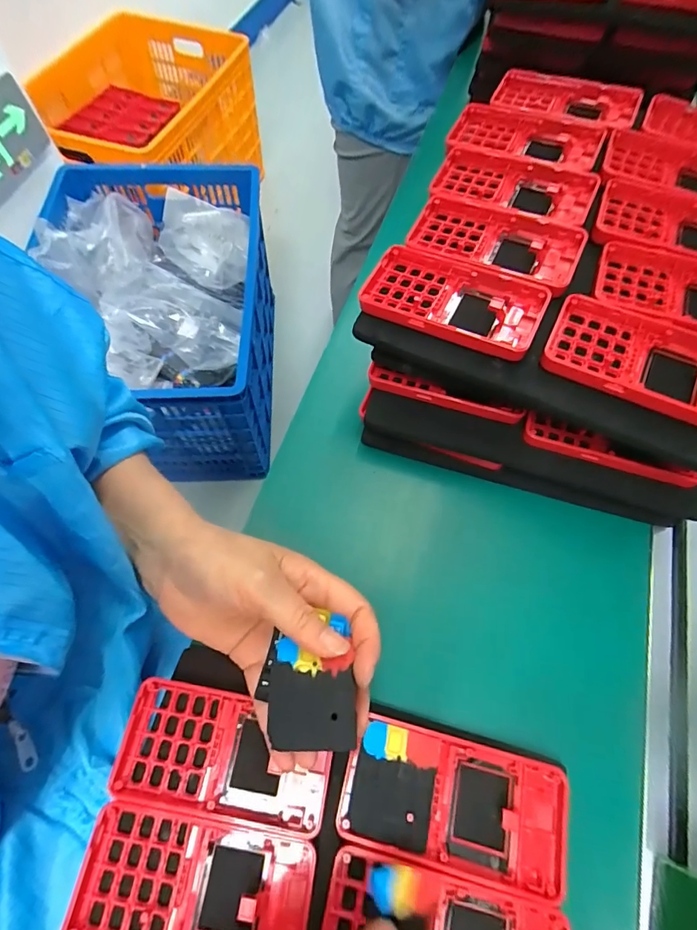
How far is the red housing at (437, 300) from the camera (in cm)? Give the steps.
Opposite edges: (369, 275), (539, 327)
Physical span ≈ 12.6 cm
Span in the image = √((539 - 369)² + (327 - 275)²) = 178 px
Focal length ≈ 440 px
Distance from the camera = focal length · physical span / span in the image = 440 · 12.6 / 178 = 31.1 cm
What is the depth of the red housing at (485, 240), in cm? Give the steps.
Opposite edges: (420, 213), (578, 265)
Physical span ≈ 12.7 cm
Span in the image = √((578 - 420)² + (265 - 213)²) = 166 px
Distance from the camera = focal length · physical span / span in the image = 440 · 12.7 / 166 = 33.7 cm
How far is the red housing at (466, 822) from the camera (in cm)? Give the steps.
Opposite edges: (345, 774), (567, 840)
Physical span ≈ 13.1 cm
Span in the image = √((567 - 345)² + (840 - 774)²) = 232 px
Distance from the camera = focal length · physical span / span in the image = 440 · 13.1 / 232 = 24.8 cm
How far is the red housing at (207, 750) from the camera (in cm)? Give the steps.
Opposite edges: (124, 734), (327, 781)
Physical span ≈ 12.4 cm
Span in the image = √((327 - 124)² + (781 - 734)²) = 208 px
Distance from the camera = focal length · physical span / span in the image = 440 · 12.4 / 208 = 26.2 cm
